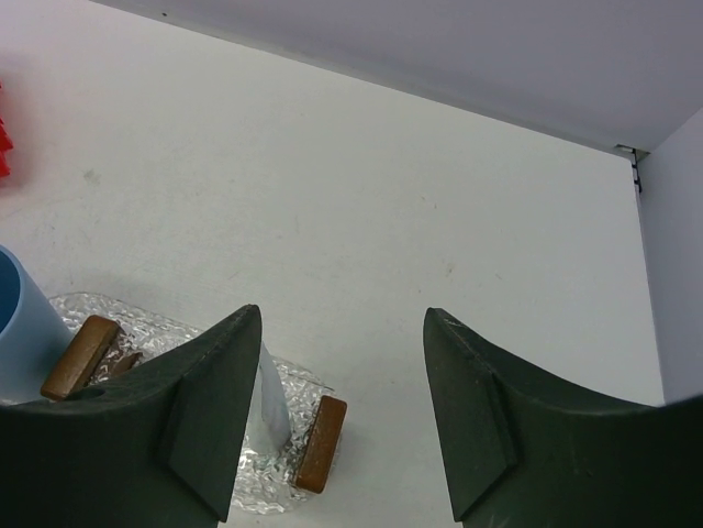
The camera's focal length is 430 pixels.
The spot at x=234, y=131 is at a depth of 497 mm.
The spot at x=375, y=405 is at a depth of 378 mm.
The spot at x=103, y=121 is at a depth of 475 mm.
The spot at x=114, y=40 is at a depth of 535 mm.
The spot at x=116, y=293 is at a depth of 388 mm.
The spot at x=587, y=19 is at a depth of 486 mm.
